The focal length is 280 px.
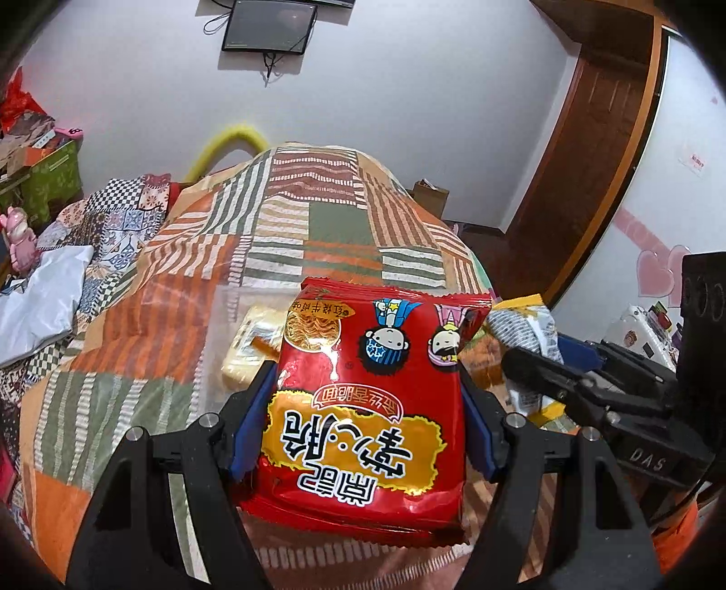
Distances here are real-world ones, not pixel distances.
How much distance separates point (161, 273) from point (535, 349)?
1.290 feet

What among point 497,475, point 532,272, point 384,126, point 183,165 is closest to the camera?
point 497,475

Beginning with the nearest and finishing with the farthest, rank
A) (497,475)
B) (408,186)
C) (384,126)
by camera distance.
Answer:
(497,475)
(384,126)
(408,186)

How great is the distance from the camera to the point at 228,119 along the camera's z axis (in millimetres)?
1076

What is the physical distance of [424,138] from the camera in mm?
1495

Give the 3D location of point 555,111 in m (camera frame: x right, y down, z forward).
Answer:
(1.527, -1.442, 1.466)

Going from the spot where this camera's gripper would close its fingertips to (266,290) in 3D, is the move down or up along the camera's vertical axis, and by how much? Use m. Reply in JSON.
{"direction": "up", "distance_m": 0.037}

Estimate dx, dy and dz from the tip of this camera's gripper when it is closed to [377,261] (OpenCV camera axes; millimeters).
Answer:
(20, -82, 285)

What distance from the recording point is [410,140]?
148.2cm

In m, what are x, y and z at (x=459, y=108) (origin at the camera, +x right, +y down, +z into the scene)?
(0.596, -1.149, 1.389)

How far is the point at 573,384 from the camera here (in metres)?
0.098

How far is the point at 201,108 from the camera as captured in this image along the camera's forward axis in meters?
0.974

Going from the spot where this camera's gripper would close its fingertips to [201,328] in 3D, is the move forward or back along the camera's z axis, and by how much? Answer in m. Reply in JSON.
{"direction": "forward", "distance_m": 0.133}

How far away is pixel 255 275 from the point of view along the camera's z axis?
0.339 m

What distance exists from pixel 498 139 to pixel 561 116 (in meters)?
0.680

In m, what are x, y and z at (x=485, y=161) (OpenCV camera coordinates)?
(0.888, -0.956, 1.734)

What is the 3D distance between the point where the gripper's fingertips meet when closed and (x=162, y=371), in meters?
0.204

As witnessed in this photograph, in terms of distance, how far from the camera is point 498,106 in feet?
4.661

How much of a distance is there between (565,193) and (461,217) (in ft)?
2.880

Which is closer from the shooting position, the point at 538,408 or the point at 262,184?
the point at 538,408

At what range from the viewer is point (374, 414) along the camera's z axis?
3.46 inches

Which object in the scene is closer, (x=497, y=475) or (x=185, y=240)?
(x=497, y=475)

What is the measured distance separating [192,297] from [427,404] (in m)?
0.305

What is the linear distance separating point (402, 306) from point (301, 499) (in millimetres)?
80

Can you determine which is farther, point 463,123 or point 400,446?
point 463,123

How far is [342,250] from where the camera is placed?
1.366ft

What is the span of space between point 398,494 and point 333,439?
2.9 centimetres
